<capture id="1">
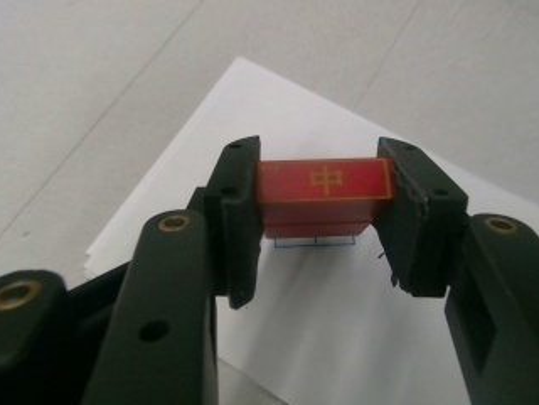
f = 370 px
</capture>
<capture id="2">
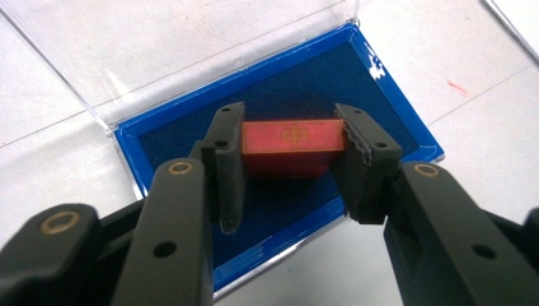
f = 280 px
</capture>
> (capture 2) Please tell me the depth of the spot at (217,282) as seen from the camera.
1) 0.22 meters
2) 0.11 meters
2
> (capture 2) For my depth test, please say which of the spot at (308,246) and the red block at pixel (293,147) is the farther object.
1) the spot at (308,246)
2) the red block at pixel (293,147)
1
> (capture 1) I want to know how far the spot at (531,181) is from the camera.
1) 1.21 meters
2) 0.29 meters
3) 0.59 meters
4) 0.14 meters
4
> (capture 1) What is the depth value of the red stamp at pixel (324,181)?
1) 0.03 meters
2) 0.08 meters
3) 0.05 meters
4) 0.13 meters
2
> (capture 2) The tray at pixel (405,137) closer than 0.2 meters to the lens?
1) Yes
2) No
1
